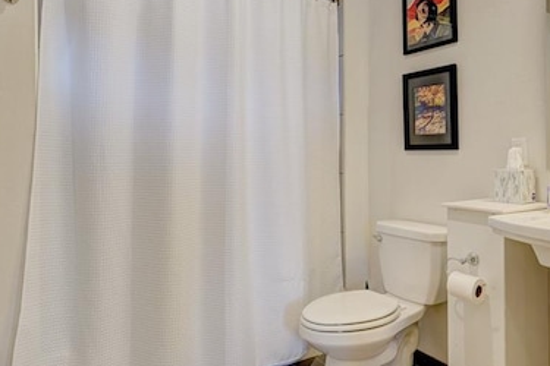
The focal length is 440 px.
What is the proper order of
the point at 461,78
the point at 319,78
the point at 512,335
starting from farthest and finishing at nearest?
1. the point at 319,78
2. the point at 461,78
3. the point at 512,335

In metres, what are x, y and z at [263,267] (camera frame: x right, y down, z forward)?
(-0.04, 0.38, 2.06)

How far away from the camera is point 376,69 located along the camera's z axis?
2.30 meters

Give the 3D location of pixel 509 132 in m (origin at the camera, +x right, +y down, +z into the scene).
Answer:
(0.95, -0.20, 1.67)

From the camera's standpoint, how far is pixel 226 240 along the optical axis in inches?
76.0

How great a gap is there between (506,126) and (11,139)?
6.07 ft

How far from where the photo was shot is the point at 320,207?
7.42 feet

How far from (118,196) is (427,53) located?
151cm

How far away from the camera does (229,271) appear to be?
1.94 m

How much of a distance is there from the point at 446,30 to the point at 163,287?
1.65 m

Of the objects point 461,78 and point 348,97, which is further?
point 348,97

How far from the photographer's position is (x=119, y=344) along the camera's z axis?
1787 millimetres

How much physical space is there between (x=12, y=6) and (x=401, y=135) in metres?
1.72

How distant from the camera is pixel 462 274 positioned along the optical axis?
155cm

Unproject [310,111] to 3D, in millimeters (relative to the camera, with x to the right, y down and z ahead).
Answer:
(186, -367, 2196)

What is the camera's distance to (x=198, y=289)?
1.89 m

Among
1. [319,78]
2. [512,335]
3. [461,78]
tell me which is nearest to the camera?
[512,335]

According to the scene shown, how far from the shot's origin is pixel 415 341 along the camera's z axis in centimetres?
199

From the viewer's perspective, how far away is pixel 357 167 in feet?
7.80

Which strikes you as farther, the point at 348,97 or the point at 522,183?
the point at 348,97

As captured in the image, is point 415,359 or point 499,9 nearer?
point 499,9

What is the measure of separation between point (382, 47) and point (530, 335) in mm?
1506

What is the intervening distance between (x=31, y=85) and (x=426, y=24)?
1.67 metres
